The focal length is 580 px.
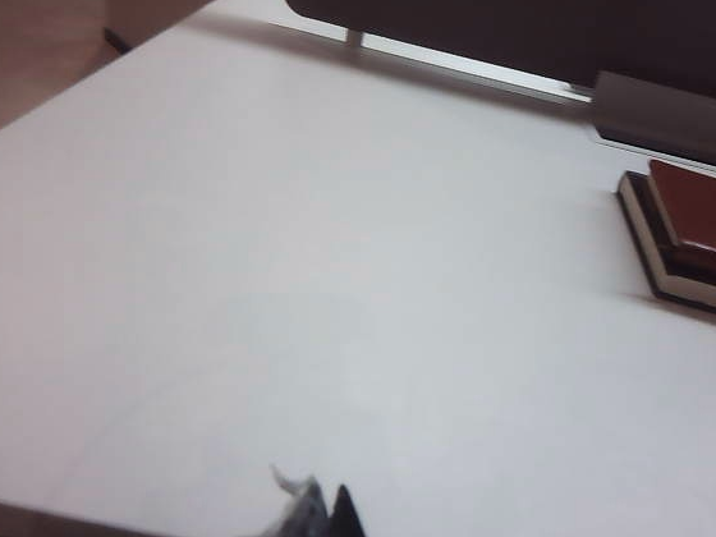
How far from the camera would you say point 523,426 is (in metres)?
0.28

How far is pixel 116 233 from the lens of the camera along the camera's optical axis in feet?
1.15

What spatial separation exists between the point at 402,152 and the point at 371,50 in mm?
306

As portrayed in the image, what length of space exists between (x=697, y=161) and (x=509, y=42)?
27.0 cm

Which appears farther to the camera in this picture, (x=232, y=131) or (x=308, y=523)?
(x=232, y=131)

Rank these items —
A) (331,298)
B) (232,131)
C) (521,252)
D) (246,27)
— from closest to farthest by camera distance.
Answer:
(331,298) < (521,252) < (232,131) < (246,27)

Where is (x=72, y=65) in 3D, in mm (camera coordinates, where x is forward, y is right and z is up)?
(2194, -1047, 744)

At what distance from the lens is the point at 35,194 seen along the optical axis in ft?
1.19

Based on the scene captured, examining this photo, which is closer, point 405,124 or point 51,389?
point 51,389

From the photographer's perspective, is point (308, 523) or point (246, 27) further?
point (246, 27)

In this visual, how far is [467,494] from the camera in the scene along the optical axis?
9.72 inches

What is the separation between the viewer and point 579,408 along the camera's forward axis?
303mm

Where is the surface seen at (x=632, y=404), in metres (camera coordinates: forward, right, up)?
(0.312, 0.150, -0.074)

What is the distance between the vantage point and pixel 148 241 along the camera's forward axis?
1.145ft

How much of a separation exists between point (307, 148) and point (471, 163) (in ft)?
0.51

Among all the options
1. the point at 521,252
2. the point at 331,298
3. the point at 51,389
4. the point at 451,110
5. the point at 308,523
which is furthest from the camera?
the point at 451,110

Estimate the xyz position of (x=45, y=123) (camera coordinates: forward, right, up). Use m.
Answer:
(0.439, -0.229, 0.107)

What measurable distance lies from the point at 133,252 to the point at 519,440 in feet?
0.77

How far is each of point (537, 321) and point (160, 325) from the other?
0.22 meters

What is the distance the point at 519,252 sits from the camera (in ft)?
1.39

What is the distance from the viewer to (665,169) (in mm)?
495

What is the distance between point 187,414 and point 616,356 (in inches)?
9.73

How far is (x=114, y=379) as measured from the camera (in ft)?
0.86
